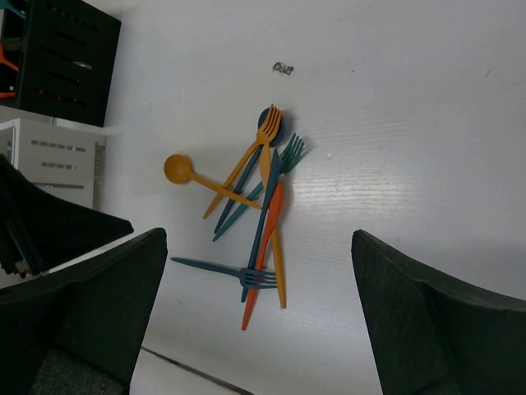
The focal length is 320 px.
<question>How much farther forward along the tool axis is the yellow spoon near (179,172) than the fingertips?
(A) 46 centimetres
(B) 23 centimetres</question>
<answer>(B)</answer>
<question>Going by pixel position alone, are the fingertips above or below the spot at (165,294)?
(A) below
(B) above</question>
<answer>(B)</answer>
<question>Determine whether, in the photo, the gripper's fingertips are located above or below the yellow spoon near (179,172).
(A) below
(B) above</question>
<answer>(A)</answer>
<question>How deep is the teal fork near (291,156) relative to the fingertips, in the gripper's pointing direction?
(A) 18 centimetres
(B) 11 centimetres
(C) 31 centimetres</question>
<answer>(A)</answer>
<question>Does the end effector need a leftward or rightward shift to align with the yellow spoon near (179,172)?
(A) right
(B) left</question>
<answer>(B)</answer>
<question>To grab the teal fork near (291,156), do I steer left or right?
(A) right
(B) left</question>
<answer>(A)</answer>
